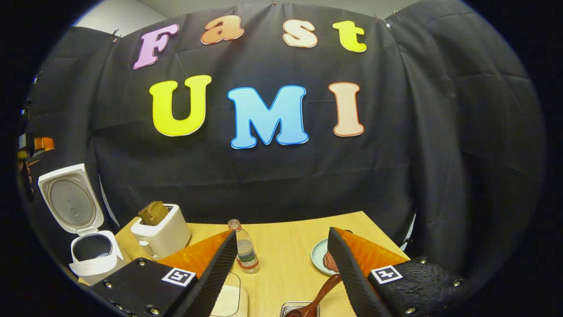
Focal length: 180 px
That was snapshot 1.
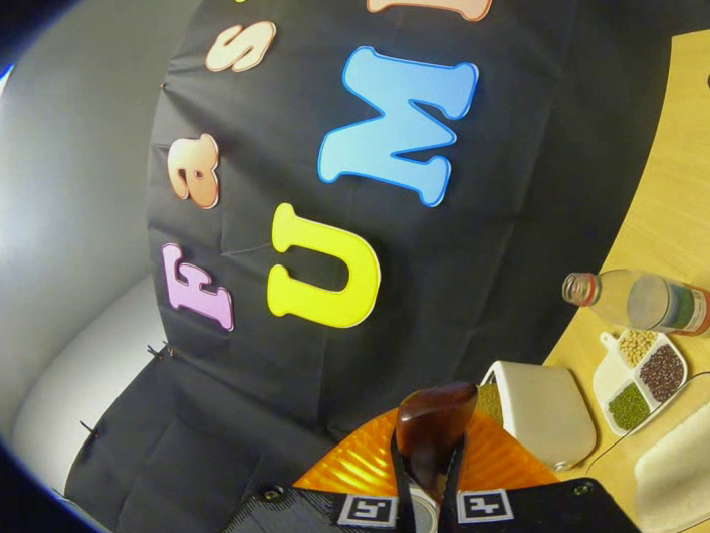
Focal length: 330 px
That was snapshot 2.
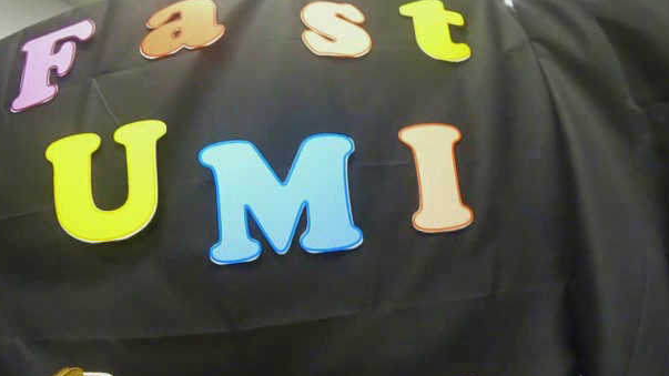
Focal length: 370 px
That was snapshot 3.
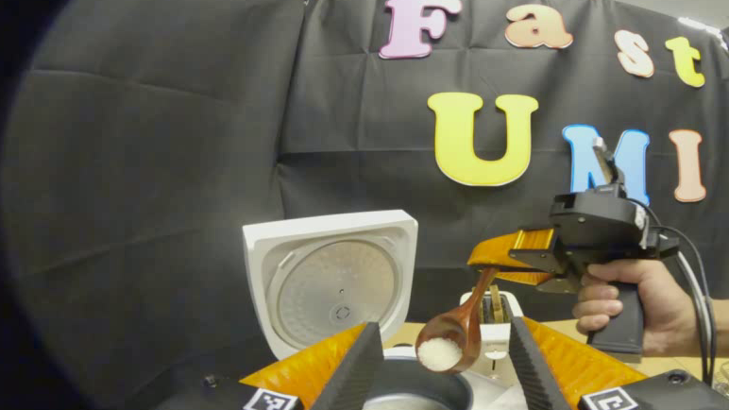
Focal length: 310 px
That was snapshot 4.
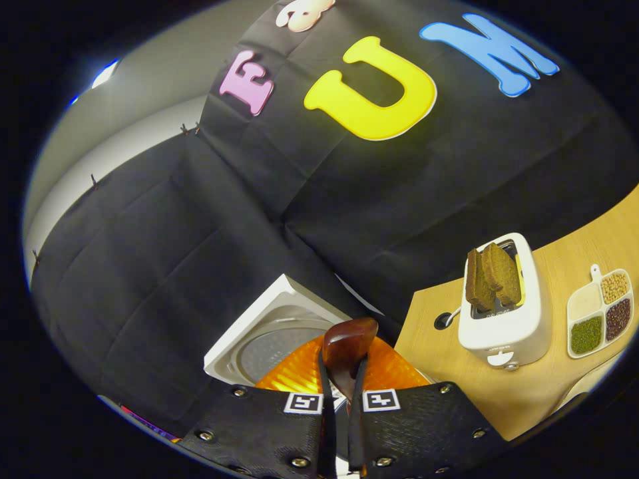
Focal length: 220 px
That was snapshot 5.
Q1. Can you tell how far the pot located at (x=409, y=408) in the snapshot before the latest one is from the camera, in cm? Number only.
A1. 41.9

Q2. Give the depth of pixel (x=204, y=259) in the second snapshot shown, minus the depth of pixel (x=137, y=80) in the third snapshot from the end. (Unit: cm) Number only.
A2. 14.5

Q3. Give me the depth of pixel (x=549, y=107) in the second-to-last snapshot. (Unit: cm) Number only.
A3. 76.3

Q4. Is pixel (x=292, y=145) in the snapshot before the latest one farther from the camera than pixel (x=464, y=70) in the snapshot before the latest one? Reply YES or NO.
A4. YES.

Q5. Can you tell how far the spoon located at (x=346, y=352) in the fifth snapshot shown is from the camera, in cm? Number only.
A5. 9.3

